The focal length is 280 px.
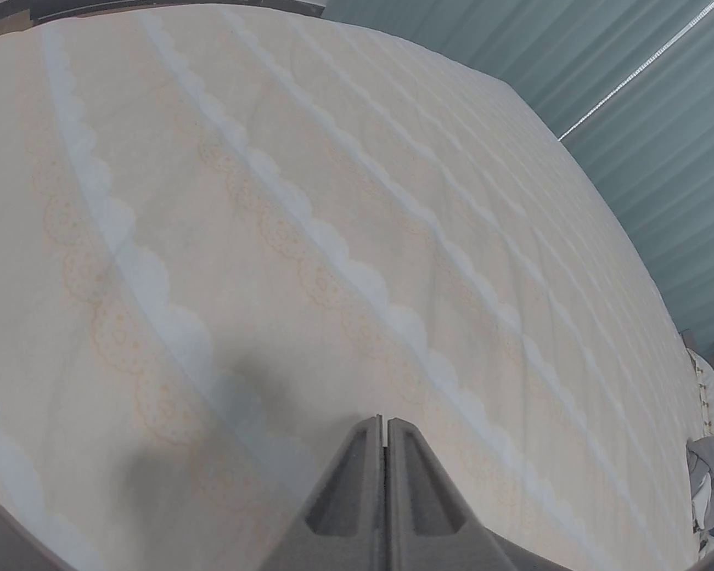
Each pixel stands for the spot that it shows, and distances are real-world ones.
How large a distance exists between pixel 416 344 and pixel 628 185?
154.5 cm

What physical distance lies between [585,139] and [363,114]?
1.394 m

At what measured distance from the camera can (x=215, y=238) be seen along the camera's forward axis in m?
0.114

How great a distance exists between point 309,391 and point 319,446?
0.068 ft

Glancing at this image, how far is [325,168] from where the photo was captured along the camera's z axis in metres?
0.164

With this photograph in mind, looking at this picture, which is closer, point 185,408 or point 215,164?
point 185,408

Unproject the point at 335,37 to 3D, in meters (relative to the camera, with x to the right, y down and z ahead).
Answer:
(-0.032, -0.299, 0.276)

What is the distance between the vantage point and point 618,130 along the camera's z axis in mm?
852

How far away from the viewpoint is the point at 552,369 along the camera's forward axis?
0.182m

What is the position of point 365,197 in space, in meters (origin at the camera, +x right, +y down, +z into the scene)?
(0.005, -0.053, 0.168)

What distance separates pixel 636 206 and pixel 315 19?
60.32 inches

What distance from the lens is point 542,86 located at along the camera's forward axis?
98.0 cm

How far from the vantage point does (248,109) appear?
0.513ft

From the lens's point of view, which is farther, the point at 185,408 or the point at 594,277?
the point at 594,277

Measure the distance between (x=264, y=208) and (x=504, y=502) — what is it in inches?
7.64

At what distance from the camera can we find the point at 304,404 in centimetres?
10.2

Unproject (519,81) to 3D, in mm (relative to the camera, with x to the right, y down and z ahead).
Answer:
(753, -973, 1032)

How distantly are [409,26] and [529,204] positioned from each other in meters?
1.592

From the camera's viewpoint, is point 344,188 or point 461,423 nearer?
point 461,423

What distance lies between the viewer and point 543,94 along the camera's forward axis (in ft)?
3.266

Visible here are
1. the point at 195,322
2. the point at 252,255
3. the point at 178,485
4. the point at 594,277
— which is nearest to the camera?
the point at 178,485

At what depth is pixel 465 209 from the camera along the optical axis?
218 mm

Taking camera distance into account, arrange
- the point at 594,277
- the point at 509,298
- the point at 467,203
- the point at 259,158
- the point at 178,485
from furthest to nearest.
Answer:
1. the point at 594,277
2. the point at 467,203
3. the point at 509,298
4. the point at 259,158
5. the point at 178,485
